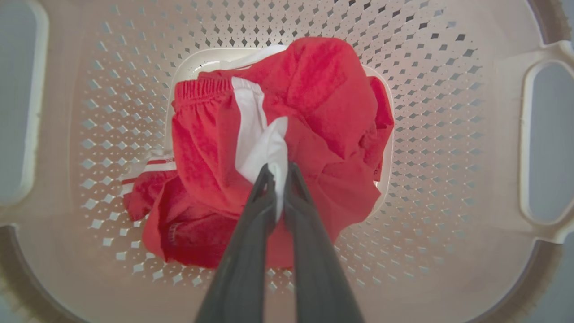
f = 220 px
1. Depth of the point at x=464, y=27 from the viewer? Reply in plain English.
Its depth is about 6.2 inches.
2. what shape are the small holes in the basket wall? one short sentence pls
The small holes are roughly diamond-shaped.
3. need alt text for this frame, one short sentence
A gripper reaches into a perforated laundry basket holding red and white clothing.
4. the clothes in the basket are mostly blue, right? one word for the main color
Red
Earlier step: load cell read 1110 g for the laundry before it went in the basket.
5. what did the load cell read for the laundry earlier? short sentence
The load cell read 1110 g.
6. Can you tell if the basket at x=448, y=89 is closer to the camera than the clothes at x=314, y=103? Answer yes or no.
no
